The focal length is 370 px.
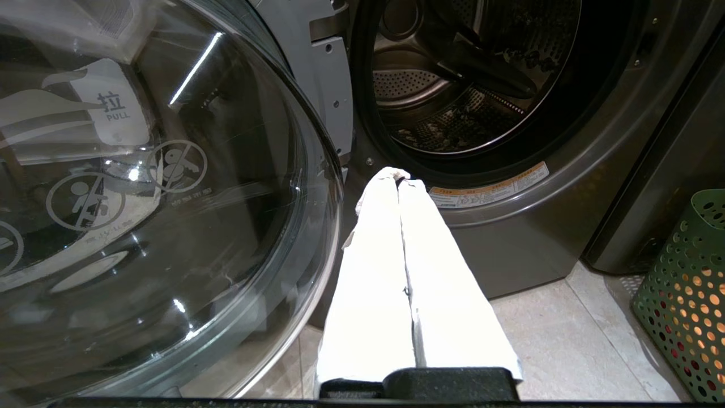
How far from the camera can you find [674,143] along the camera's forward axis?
678 millimetres

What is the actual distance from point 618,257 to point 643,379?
0.892 feet

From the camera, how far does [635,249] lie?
85.6 cm

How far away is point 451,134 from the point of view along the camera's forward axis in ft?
3.127

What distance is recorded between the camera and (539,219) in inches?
28.17

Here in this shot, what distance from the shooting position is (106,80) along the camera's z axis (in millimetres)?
396

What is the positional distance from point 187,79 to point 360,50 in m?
0.212

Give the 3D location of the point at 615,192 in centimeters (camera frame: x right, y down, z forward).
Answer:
(50.8, -3.1, 73.2)

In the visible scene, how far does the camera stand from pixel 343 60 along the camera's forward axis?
1.296 ft

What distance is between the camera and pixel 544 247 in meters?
0.789

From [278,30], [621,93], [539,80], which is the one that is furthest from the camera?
[539,80]

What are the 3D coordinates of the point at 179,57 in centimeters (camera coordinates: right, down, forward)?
(-20.3, -16.7, 40.6)

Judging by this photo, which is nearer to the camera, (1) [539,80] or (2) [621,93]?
(2) [621,93]

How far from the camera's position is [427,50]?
1.021 meters

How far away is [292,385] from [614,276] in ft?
2.705

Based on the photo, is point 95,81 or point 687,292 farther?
point 687,292

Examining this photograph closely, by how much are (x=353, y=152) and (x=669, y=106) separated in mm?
587

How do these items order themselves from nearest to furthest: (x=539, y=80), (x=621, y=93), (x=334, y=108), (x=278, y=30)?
1. (x=278, y=30)
2. (x=334, y=108)
3. (x=621, y=93)
4. (x=539, y=80)

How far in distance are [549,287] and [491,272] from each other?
0.226 metres

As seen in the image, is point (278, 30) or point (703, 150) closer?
point (278, 30)

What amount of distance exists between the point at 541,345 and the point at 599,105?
509mm

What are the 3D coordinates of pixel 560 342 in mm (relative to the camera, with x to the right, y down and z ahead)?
(436, 296, 804)

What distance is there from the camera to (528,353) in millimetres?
785
